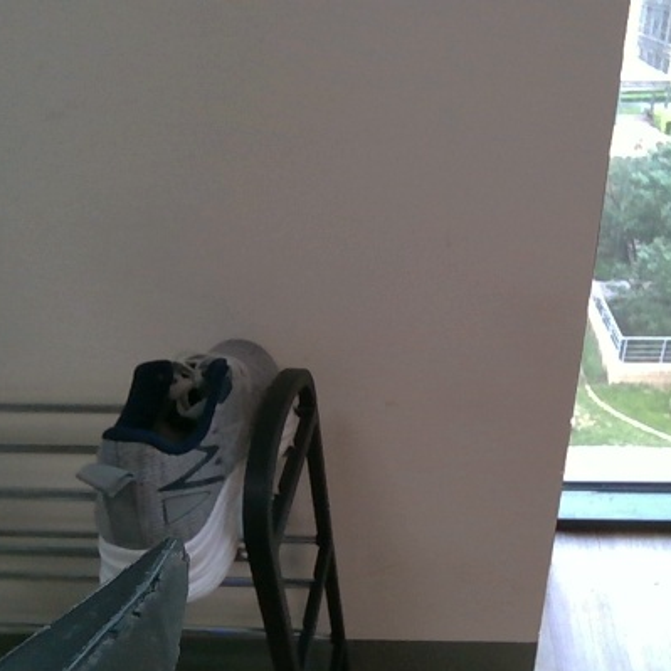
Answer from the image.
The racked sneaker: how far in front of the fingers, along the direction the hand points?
Roughly 264 mm ahead of the tips.
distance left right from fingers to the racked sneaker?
Just about 161 mm left.
